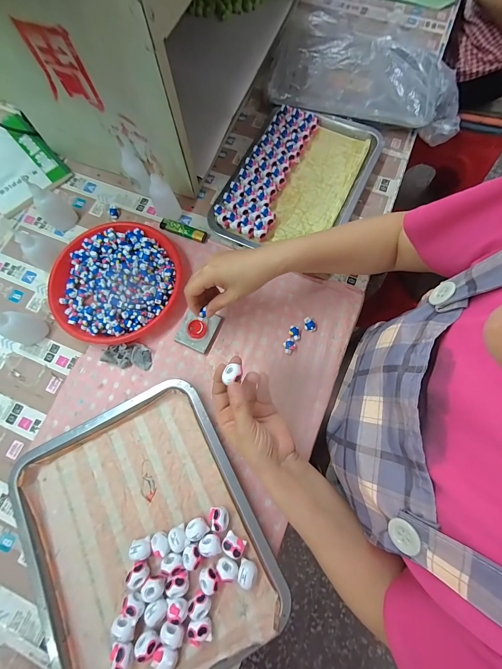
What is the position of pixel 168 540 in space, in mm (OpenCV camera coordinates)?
(-99, 247, 340)

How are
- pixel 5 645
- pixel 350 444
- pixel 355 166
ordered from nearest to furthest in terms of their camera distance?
pixel 350 444, pixel 5 645, pixel 355 166

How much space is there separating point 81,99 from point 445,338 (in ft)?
1.746

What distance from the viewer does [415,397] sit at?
0.221 meters

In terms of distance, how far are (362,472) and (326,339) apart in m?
0.199

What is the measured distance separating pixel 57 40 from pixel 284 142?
32.4 centimetres

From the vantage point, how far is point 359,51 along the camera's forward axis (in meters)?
0.505

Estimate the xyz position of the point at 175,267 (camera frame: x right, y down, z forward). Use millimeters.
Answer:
(-115, -102, 432)

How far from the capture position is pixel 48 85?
0.385 m

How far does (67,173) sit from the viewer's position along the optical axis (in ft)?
1.650

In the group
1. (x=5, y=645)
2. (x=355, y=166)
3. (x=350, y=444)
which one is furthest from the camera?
(x=355, y=166)

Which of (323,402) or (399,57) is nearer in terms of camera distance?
(323,402)

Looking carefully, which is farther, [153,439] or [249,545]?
[153,439]

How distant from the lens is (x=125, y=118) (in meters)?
0.392

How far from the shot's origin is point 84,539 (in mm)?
349

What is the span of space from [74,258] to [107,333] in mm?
138

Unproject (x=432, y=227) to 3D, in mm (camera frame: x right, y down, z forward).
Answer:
(181, -106, 282)

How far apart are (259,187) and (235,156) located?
0.105 metres

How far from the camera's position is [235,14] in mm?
598

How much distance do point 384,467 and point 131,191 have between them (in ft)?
1.814

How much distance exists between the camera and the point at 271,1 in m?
0.594

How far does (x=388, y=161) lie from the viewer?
19.80 inches

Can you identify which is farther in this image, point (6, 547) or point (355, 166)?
point (355, 166)
